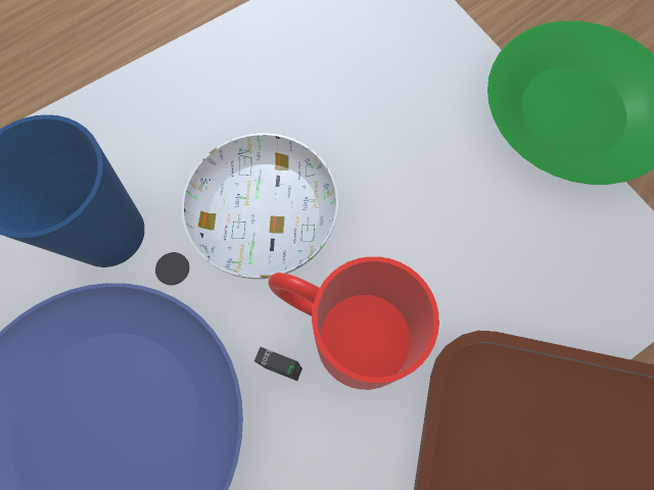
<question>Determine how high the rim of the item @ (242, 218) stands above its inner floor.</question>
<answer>0.023 metres</answer>
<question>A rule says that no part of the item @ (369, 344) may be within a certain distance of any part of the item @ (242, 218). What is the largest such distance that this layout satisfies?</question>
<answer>0.011 metres</answer>
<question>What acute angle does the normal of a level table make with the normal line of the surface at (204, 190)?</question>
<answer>47°</answer>
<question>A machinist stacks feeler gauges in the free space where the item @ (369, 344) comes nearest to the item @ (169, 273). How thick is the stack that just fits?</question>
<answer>0.080 metres</answer>
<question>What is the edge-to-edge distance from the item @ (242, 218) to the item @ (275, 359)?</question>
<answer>0.052 metres</answer>
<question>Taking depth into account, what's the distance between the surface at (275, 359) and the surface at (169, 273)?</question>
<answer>0.126 metres</answer>
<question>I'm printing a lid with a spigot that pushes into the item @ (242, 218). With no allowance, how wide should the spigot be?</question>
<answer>0.112 metres</answer>
